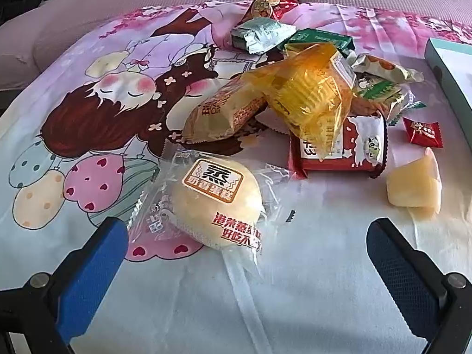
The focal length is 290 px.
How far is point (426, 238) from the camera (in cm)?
15.7
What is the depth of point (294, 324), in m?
0.135
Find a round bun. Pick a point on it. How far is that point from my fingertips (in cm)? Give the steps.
Where the fingertips would meet: at (244, 213), depth ≈ 13.1 cm
Round bun: at (196, 210), depth ≈ 14.7 cm
Forward = object depth - fingertip depth = 14.7 - 13.1 = 1.6 cm
Right of the fingertips ≈ -2.6 cm
Down from the fingertips ≈ 0.3 cm
Straight-line distance = √(forward² + right² + down²) = √(1.6² + (-2.6)² + 0.3²) = 3.1 cm
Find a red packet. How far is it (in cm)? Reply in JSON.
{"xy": [425, 135], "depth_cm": 20.9}
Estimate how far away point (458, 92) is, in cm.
22.5
